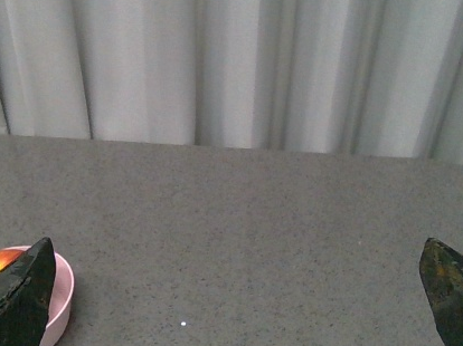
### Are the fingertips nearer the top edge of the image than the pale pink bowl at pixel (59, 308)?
Yes.

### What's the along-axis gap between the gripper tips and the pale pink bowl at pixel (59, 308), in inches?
Estimated 8.4 inches.

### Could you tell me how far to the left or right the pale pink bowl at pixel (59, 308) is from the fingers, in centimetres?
Roughly 13.5 centimetres to the left for the pale pink bowl at pixel (59, 308).

